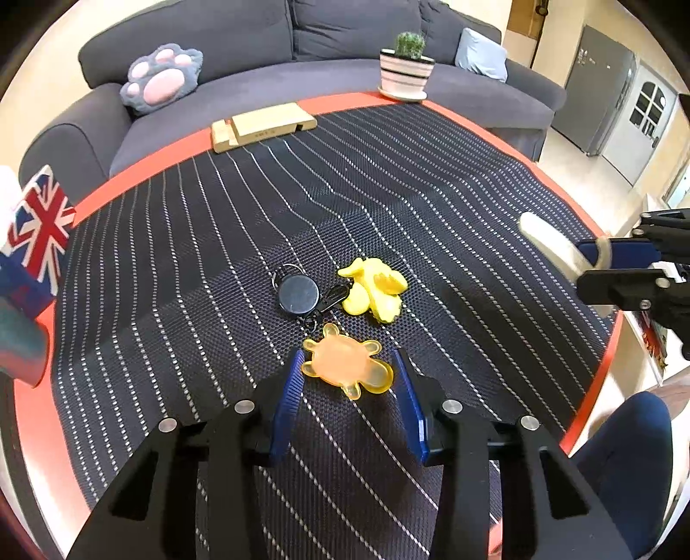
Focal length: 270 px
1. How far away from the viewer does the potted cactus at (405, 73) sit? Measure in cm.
31.2 centimetres
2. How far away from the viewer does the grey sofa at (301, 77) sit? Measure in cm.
55.0 centimetres
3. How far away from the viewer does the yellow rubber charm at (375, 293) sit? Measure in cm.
14.4 centimetres
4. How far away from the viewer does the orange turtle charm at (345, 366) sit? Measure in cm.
11.5 centimetres
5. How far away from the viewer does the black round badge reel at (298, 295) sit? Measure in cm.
14.6 centimetres
